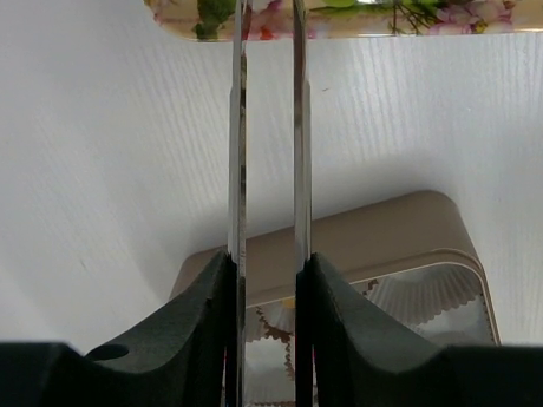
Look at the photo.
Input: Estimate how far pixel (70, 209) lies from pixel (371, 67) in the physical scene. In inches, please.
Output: 7.9 inches
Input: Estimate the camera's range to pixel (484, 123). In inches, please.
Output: 9.3 inches
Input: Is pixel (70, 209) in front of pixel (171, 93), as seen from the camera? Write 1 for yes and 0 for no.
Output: 0
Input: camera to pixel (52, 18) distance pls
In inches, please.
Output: 9.0 inches
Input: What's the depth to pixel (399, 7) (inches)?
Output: 8.1 inches
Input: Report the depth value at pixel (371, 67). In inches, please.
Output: 9.0 inches
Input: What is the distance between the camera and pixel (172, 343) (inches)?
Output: 3.0 inches
